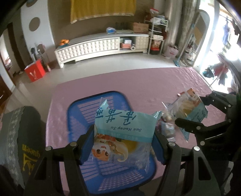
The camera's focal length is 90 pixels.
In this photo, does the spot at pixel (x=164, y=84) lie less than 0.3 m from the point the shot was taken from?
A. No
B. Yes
A. No
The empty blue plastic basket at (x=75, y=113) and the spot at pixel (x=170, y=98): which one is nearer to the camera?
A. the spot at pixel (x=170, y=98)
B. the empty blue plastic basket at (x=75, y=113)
B. the empty blue plastic basket at (x=75, y=113)
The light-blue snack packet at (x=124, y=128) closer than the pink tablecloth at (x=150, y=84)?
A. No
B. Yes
B. Yes
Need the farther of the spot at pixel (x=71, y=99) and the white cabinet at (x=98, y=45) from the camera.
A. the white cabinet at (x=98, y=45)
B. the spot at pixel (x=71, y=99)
A. the white cabinet at (x=98, y=45)
